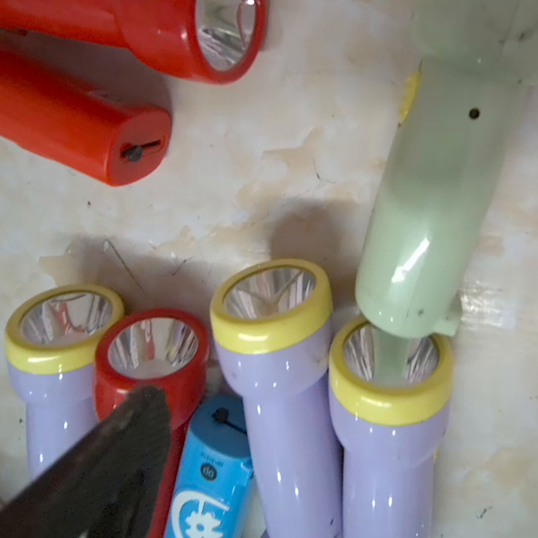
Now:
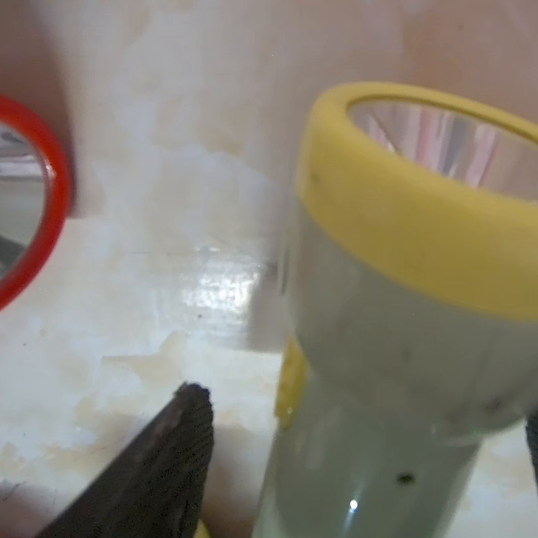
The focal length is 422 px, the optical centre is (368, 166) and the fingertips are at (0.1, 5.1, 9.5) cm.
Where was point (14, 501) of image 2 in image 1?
[180, 275]
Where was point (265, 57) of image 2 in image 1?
out of view
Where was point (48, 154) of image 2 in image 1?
[259, 0]
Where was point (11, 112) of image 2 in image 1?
out of view
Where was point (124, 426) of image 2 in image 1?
[270, 205]
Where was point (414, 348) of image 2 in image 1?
[487, 2]
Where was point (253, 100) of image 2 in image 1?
out of view
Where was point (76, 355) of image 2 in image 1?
[246, 151]
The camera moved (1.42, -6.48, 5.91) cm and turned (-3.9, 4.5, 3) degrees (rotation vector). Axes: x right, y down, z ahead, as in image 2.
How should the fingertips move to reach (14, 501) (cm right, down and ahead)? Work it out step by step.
Same point in image 1: (180, 275)
Lens distortion: small
With the camera's turn undone = (180, 275) rotated by (3.9, -4.5, -3) degrees = (148, 259)
Disparity in y = 259 − 501 = -242 px
Pixels from centre = 259 − 166 = 93 px
Depth = (focal length × move down − pixels from centre × move ahead) / disparity = (422 × (-6.48) − 93 × 5.91) / (-242) = (-2734.56 − 549.63) / (-242) = -3284.19 / (-242) = 13.6 cm
Right of the camera ≈ -11.4 cm
Down from the camera ≈ 10.1 cm
From the fingertips = (right, down, depth) − fingertips = (-11.4, 10.1, 13.6) − (0.1, 5.1, 9.5) = (-11.5, 5.0, 4.1) cm
Is that point where the fingertips would close? no
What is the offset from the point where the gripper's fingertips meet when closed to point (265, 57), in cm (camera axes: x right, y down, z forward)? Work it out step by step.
Same point in image 1: out of view, so can't triangulate
Depth ≈ 8.7 cm
Right of the camera = (x − centre x) × depth / focal length = (265 − 368) × 8.7 / 422 = -2.1 cm
Down from the camera = (y − centre y) × depth / focal length = (57 − 166) × 8.7 / 422 = -2.2 cm
From the fingertips = (right, down, depth) − fingertips = (-2.1, -2.2, 8.7) − (0.1, 5.1, 9.5) = (-2.2, -7.3, -0.8) cm
Is that point where the fingertips would close? no
